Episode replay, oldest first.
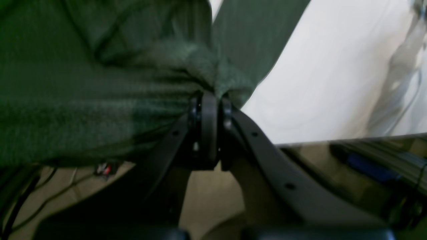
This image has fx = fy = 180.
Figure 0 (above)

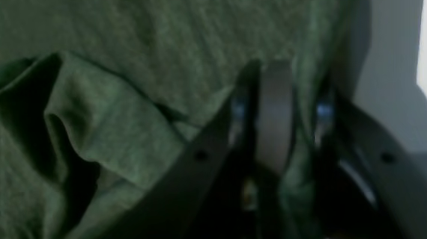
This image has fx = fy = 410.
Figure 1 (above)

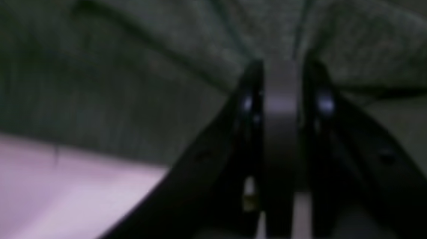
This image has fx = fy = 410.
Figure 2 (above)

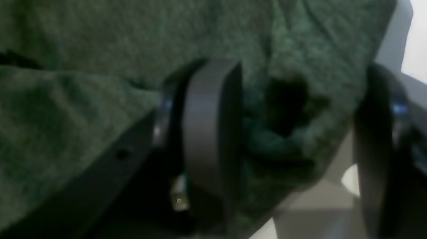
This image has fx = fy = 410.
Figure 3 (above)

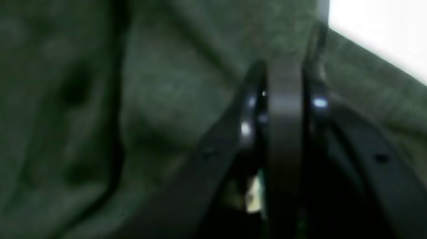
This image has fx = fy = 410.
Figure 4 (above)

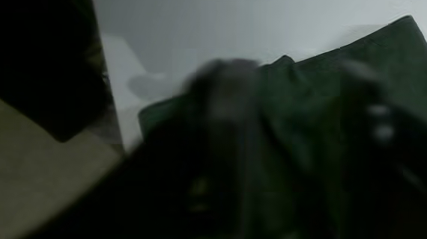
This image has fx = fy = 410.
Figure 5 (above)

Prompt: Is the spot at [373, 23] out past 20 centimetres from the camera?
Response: Yes.

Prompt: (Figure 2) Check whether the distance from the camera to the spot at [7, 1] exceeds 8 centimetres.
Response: Yes.

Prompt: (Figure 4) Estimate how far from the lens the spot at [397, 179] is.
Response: 7.2 centimetres from the camera.

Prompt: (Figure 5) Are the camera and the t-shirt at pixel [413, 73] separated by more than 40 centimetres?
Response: No.

